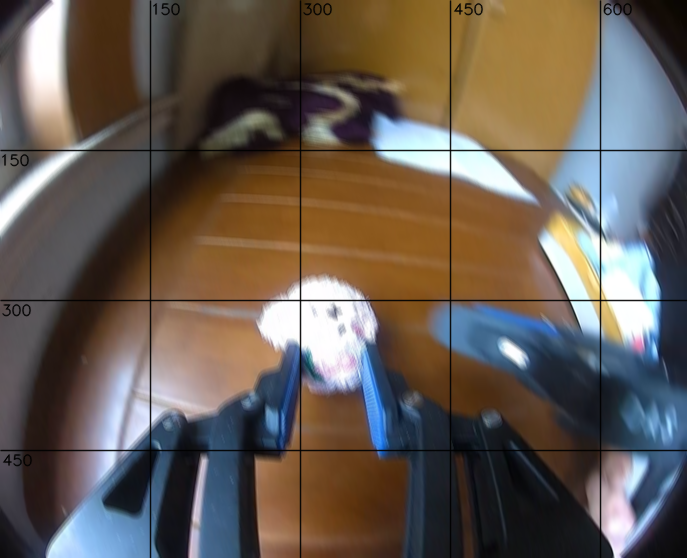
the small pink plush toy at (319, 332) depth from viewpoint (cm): 12.8
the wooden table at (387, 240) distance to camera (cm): 22.5
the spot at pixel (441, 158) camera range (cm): 38.3
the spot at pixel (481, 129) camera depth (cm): 51.7
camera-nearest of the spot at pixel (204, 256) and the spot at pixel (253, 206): spot at pixel (204, 256)
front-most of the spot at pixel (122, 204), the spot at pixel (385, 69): spot at pixel (122, 204)
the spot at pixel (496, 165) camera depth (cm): 43.8
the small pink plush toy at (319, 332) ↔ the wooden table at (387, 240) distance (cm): 12.7
